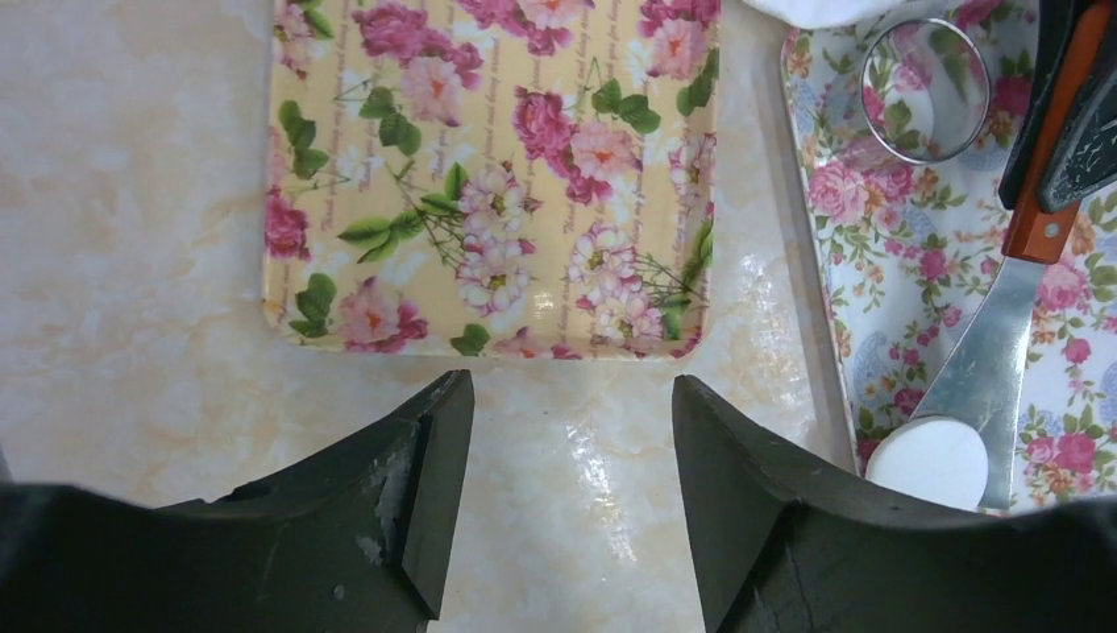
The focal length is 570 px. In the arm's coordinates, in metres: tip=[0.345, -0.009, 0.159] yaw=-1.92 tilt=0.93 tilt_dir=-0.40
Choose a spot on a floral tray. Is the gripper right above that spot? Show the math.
Floral tray: pixel (490, 223)
Spot straight below the gripper: (547, 369)
Gap right in the image ≈ -0.030 m
Gap up in the image ≈ 0.072 m
Image right, in the arm's axes = (cos(yaw), sin(yaw)) = (cos(-1.92), sin(-1.92)) = (-0.342, -0.940)
Image up, in the arm's axes = (-sin(yaw), cos(yaw)) = (0.940, -0.342)
Move = gap right × image right + gap up × image up = -0.030 × (-0.342, -0.940) + 0.072 × (0.940, -0.342) = (0.078, 0.004) m
Target = tip + move = (0.345, -0.009) + (0.078, 0.004) = (0.423, -0.005) m
Length of the move = √(0.078² + 0.004²) = 0.078 m
Lined up (within 0.02 m)? 0.078 ≥ 0.02, so no
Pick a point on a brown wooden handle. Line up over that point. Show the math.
Brown wooden handle: pixel (1037, 234)
Spot straight below the gripper: (547, 369)
Gap right in the image ≈ 0.221 m
Gap up in the image ≈ 0.062 m
Image right, in the arm's axes = (cos(yaw), sin(yaw)) = (cos(-1.92), sin(-1.92)) = (-0.342, -0.940)
Image up, in the arm's axes = (-sin(yaw), cos(yaw)) = (0.940, -0.342)
Move = gap right × image right + gap up × image up = 0.221 × (-0.342, -0.940) + 0.062 × (0.940, -0.342) = (-0.017, -0.229) m
Target = tip + move = (0.345, -0.009) + (-0.017, -0.229) = (0.328, -0.238) m
Length of the move = √((-0.017)² + (-0.229)²) = 0.230 m
Lined up before moving (within 0.02 m)? 0.230 ≥ 0.02, so no
